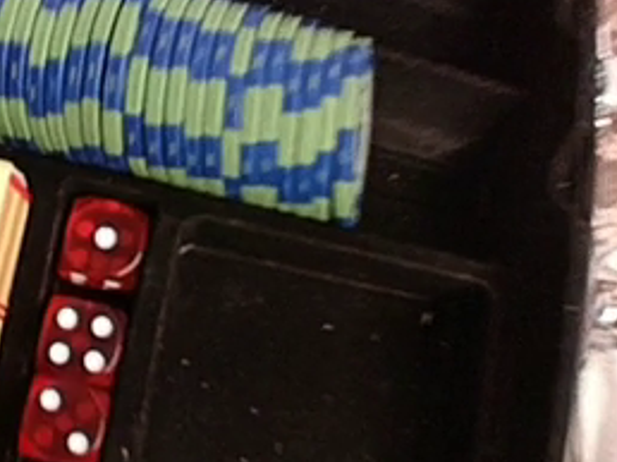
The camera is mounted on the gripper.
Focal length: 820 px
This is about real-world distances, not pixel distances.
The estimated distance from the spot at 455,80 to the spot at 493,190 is 28 mm.
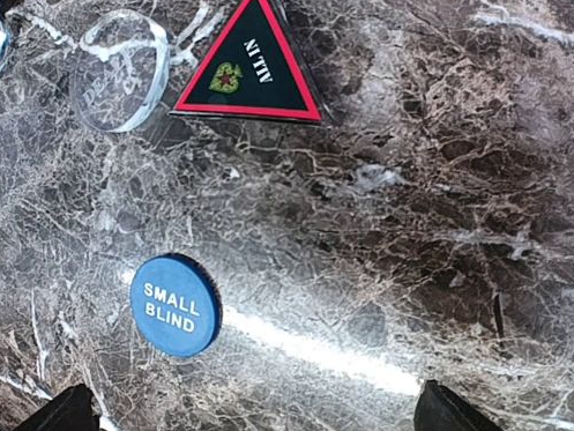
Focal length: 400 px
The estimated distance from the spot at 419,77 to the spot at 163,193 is 116 mm.
